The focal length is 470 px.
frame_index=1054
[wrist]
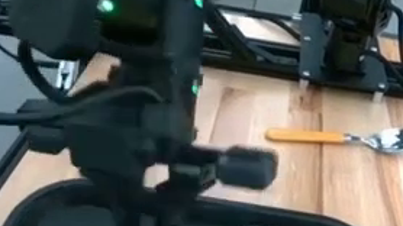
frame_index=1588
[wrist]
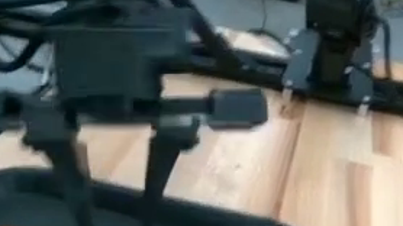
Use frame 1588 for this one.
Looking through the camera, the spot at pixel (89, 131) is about 57.0 centimeters away.
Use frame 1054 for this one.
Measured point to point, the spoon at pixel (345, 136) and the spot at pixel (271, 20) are 31.5 centimeters apart.
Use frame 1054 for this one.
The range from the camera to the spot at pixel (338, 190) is 51.3 centimeters.
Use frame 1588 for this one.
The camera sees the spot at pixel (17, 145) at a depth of 54.0 centimeters.
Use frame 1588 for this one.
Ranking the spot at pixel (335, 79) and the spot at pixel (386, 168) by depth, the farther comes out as the spot at pixel (335, 79).
